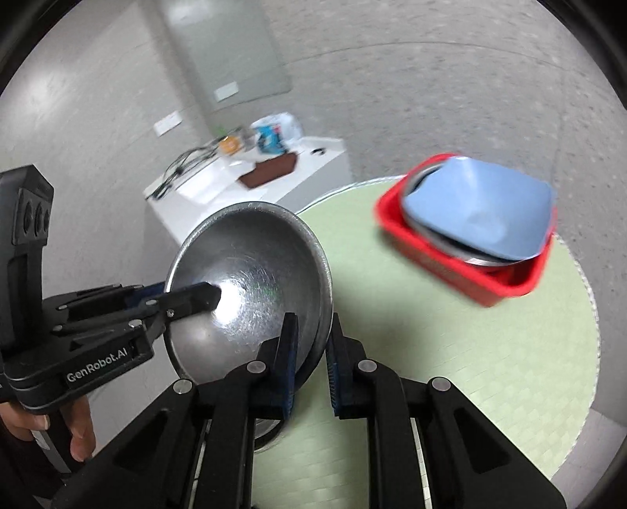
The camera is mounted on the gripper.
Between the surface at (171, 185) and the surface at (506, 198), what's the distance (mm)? 1434 mm
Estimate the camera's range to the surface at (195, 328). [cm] It's roughly 14.3 cm from the lens.
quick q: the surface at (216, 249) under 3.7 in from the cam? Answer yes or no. No
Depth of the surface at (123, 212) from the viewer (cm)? Somewhere near 118.4 cm.
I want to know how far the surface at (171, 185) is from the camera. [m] About 1.164 m from the camera.
